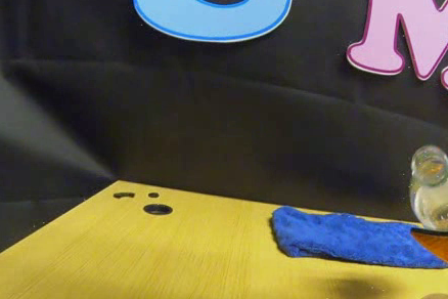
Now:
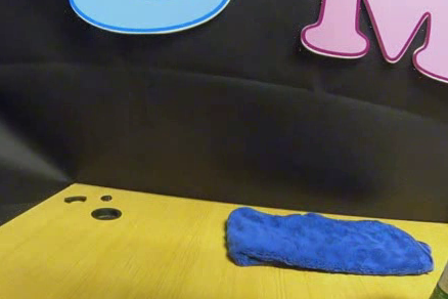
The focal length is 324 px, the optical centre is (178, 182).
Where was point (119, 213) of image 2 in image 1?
[169, 209]
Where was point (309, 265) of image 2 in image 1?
[351, 257]
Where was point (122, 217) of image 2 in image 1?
[172, 213]
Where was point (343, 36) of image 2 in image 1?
[383, 54]
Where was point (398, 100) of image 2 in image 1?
[426, 114]
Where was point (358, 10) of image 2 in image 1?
[396, 31]
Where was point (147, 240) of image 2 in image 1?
[199, 234]
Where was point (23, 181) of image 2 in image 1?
[68, 176]
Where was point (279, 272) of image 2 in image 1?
[326, 264]
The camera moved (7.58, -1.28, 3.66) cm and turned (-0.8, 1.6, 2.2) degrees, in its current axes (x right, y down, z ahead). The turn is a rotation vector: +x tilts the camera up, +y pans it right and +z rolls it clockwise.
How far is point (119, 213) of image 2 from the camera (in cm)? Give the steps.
Same point in image 1: (169, 209)
Lens distortion: too large to triangulate
Estimated depth ≈ 57.8 cm
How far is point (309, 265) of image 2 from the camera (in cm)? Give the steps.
Same point in image 1: (351, 257)
Lens distortion: too large to triangulate
Estimated depth ≈ 41.1 cm
